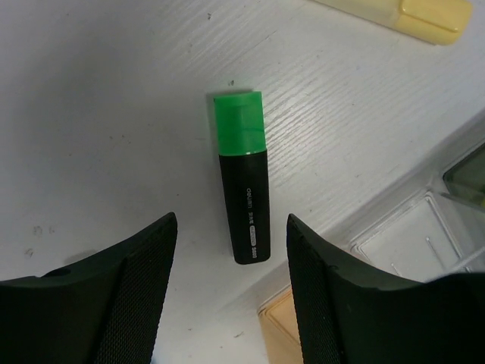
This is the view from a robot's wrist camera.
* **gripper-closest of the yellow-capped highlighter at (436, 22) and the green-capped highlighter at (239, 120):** the green-capped highlighter
